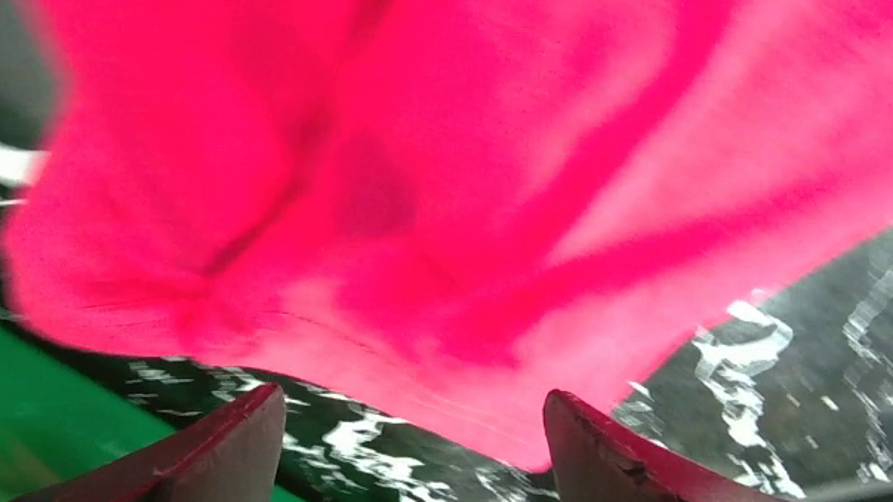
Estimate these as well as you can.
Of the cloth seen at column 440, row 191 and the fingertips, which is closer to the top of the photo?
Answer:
the cloth seen at column 440, row 191
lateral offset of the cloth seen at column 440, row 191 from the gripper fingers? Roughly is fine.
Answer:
right by 6 mm
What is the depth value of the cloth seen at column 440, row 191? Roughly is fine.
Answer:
approximately 136 mm
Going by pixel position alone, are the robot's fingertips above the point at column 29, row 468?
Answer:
yes
